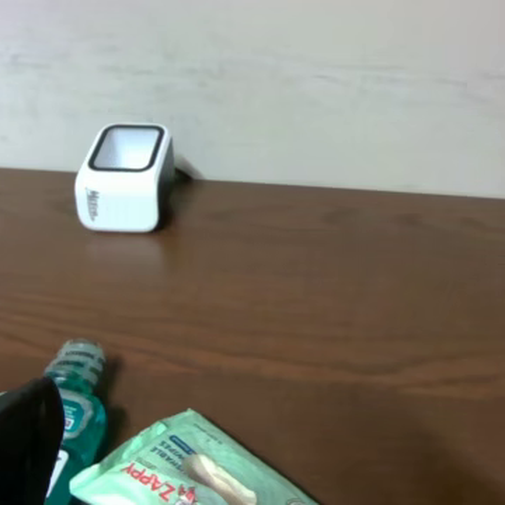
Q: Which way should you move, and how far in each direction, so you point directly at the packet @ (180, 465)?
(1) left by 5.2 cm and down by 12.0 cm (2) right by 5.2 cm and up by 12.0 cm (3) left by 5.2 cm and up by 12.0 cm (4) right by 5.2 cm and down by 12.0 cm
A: (1) left by 5.2 cm and down by 12.0 cm
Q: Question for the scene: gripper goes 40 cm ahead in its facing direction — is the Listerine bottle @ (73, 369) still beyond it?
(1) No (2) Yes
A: (1) No
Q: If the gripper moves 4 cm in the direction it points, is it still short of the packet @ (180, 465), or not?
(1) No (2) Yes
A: (2) Yes
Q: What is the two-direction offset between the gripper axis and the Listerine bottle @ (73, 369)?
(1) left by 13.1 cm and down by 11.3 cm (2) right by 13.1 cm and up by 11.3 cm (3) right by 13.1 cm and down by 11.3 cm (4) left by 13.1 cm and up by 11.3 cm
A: (1) left by 13.1 cm and down by 11.3 cm
